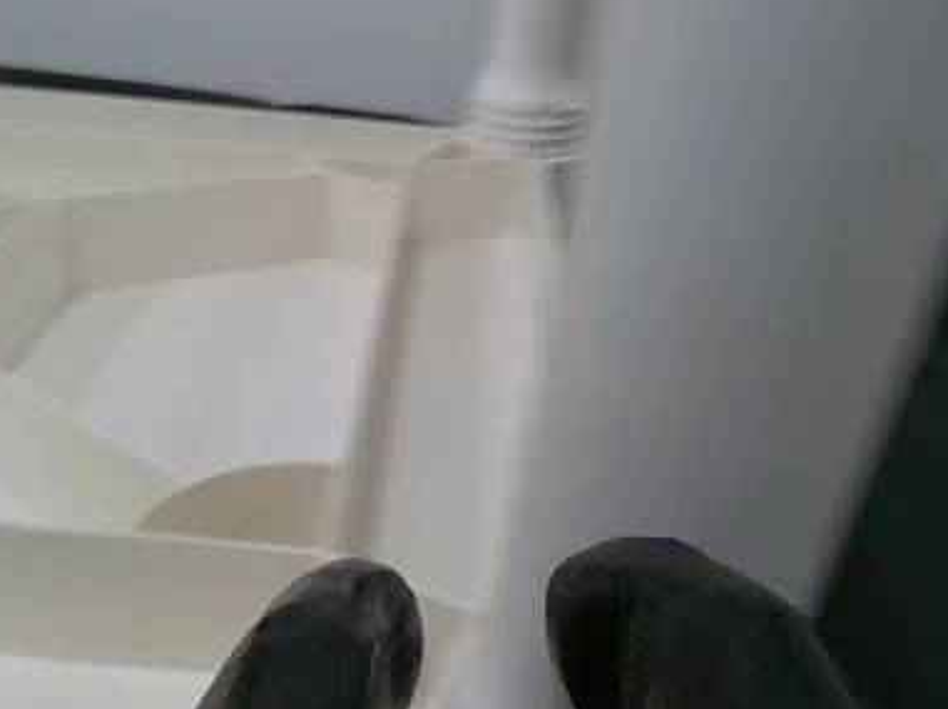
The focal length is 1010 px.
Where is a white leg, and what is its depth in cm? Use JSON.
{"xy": [804, 60], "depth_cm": 7.9}
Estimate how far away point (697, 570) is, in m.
0.09
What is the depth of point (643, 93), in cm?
8.6
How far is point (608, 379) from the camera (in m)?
0.10
